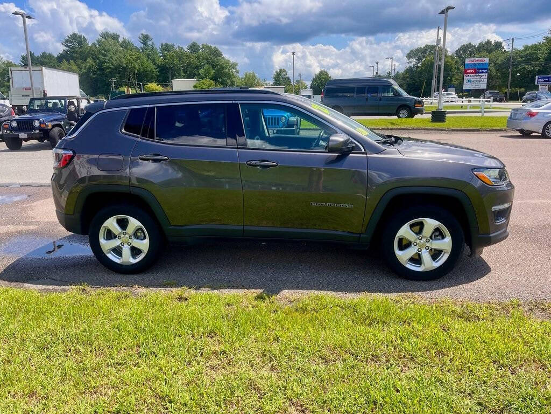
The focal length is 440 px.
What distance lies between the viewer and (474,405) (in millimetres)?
2426

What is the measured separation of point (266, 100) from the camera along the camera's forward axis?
14.1 feet

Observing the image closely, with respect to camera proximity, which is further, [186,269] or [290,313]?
[186,269]

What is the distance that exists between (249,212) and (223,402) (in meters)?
2.06

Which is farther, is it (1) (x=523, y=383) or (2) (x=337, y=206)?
(2) (x=337, y=206)

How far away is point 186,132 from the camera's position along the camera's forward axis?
4348 millimetres

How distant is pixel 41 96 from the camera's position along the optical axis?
32938 millimetres

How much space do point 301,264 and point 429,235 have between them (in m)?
1.38

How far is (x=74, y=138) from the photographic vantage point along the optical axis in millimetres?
4500

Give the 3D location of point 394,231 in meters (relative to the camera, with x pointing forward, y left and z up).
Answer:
(4.16, -1.12, -0.23)

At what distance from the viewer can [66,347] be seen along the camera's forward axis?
3035 millimetres

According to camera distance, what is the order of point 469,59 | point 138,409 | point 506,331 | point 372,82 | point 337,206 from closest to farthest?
point 138,409, point 506,331, point 337,206, point 372,82, point 469,59

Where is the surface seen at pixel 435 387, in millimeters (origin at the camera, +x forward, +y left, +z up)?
(2557, -926, -1044)

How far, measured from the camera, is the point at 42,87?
104 feet

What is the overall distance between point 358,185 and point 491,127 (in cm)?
1709

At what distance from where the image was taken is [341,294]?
159 inches

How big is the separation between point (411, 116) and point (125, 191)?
75.1ft

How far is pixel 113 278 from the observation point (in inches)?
176

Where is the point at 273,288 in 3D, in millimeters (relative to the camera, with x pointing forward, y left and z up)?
(4145, 23, -764)

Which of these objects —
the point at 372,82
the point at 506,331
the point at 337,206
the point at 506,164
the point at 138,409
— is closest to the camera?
the point at 138,409

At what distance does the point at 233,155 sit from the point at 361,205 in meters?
1.29

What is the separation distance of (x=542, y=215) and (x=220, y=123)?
496 cm

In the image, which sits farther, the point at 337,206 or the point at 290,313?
the point at 337,206
